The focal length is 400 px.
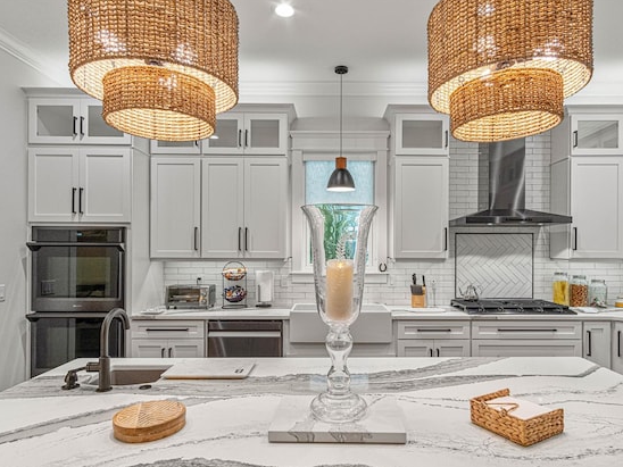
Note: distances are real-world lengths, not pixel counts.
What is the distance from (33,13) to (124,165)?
3.76 feet

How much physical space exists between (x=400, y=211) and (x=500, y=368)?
1.95 meters

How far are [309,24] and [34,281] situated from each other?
293 cm

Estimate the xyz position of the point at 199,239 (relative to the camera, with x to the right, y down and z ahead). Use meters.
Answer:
(-0.97, 0.05, 3.55)

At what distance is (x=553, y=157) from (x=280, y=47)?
2.73 m

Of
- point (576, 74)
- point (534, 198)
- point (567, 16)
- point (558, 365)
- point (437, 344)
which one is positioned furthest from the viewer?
point (534, 198)

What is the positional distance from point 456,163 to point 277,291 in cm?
212

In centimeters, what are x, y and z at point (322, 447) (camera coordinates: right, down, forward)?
(3, 59, 109)

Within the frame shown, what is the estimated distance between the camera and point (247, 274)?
383 cm

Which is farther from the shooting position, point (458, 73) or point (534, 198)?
point (534, 198)

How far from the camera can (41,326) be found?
3305 millimetres

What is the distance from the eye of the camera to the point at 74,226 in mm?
3345

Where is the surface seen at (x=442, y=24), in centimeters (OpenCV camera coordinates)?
(42, -66, 125)

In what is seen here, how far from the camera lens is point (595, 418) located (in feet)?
3.99

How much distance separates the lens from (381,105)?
3.89 metres

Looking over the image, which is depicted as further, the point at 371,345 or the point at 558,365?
the point at 371,345

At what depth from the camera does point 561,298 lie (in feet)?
11.7

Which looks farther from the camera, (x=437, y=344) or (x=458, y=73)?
(x=437, y=344)

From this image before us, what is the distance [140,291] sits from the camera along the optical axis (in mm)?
3443

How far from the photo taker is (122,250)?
3288 mm

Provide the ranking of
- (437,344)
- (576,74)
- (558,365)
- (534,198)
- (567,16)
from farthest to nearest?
(534,198)
(437,344)
(558,365)
(576,74)
(567,16)

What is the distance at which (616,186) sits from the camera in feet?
11.0

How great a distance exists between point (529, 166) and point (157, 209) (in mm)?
3508
